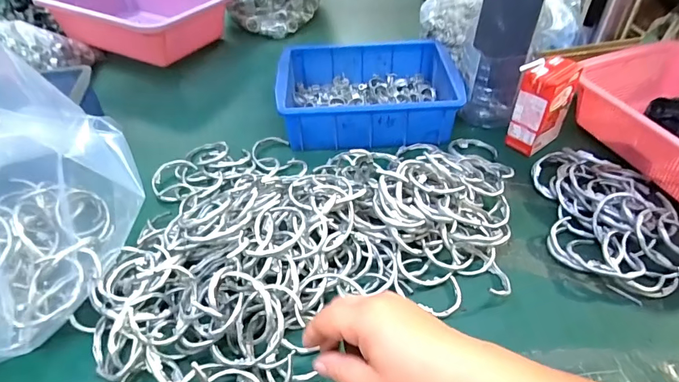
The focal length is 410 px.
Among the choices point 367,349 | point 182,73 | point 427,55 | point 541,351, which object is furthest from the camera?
point 182,73

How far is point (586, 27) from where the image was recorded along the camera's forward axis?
2.116 ft

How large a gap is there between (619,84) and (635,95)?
0.042 meters

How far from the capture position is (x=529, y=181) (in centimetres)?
50.7

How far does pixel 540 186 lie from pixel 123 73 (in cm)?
68.3

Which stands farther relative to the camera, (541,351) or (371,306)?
(541,351)

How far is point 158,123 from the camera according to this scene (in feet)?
2.101

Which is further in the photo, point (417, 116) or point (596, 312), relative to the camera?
point (417, 116)

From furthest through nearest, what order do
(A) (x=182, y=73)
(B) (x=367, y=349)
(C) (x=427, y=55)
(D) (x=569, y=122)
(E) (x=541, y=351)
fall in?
(A) (x=182, y=73) > (C) (x=427, y=55) > (D) (x=569, y=122) > (E) (x=541, y=351) > (B) (x=367, y=349)

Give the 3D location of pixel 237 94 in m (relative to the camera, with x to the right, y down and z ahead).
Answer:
(-0.171, -0.161, 0.692)

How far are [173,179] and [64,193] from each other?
0.119 metres

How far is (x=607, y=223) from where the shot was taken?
1.428ft

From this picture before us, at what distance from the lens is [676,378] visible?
0.345 m

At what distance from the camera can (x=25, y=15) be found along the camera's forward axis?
0.827m

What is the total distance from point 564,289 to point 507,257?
59mm

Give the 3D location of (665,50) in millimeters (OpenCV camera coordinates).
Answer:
(441, -190, 561)

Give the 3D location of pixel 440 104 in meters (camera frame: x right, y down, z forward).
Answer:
(0.127, -0.108, 0.522)

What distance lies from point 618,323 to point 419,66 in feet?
1.428

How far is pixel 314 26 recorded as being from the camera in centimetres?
85.1

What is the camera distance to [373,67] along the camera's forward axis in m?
0.651

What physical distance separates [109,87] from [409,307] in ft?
2.087

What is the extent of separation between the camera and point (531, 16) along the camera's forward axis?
515 millimetres
